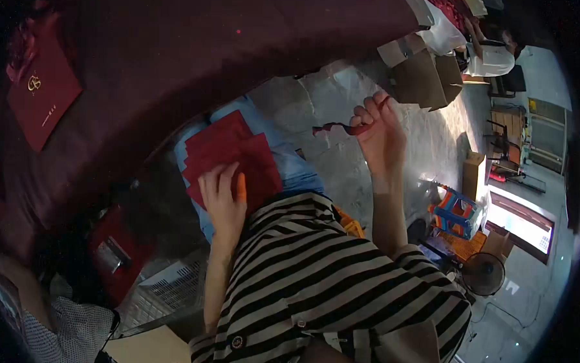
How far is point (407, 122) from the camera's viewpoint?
1290 millimetres

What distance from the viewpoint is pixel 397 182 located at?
0.291 metres

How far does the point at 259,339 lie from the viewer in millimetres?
177

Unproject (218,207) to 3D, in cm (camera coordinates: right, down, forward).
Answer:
(-11.8, 4.3, 31.2)

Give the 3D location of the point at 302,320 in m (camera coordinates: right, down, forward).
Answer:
(0.016, 0.151, 0.178)

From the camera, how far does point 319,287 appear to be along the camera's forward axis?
211 mm

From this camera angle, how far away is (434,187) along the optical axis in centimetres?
162.0

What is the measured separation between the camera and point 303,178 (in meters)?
0.470

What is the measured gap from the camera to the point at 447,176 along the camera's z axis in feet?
5.346

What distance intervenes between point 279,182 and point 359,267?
0.267 m

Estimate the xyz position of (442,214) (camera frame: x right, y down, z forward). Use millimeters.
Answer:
(1638, 343, 1633)

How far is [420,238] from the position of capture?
5.655 ft

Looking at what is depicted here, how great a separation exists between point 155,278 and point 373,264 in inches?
52.42

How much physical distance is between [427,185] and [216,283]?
6.544 feet

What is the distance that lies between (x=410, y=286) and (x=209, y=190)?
0.330 meters

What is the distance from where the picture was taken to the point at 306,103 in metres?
0.991

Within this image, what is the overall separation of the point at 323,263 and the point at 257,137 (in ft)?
0.907
